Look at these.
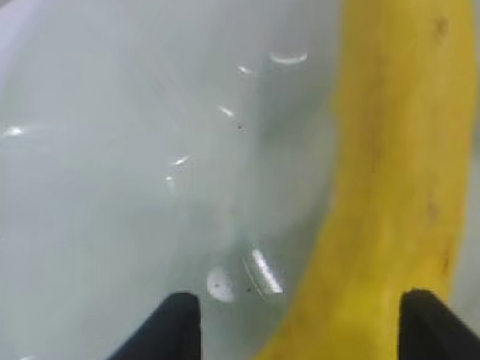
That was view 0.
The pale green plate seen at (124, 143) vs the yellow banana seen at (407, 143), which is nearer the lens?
yellow banana
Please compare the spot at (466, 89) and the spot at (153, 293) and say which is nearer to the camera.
spot at (466, 89)
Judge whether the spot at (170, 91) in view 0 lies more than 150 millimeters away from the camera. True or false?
true
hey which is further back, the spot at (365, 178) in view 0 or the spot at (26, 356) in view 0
spot at (26, 356) in view 0
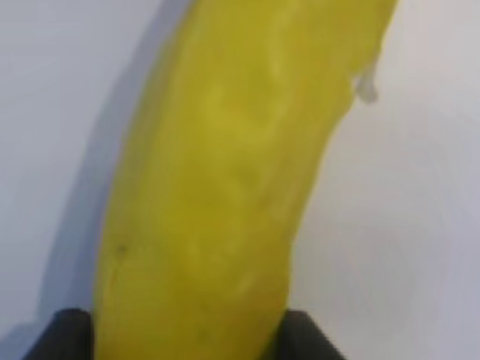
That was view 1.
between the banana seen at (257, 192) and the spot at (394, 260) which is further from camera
spot at (394, 260)
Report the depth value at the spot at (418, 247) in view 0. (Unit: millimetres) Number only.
151
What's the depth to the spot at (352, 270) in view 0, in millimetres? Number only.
150
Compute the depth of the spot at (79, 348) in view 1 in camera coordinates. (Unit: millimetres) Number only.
102
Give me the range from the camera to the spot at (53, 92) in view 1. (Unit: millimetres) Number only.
146
